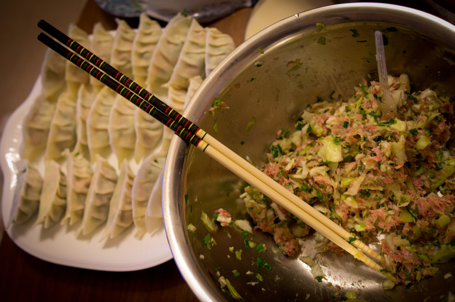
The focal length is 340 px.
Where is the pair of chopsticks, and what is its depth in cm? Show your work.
Pixel: (207, 145)
Endpoints: (37, 25), (395, 281)
Size in pixels = √((395 − 37)² + (281 − 25)²) = 440 px
Physical size ≈ 23.5 cm
Depth = focal length × physical size / size in pixels = 340 × 23.5 / 440 = 18.2 cm
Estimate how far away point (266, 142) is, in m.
0.228
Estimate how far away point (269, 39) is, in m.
0.194
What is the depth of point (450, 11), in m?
0.207
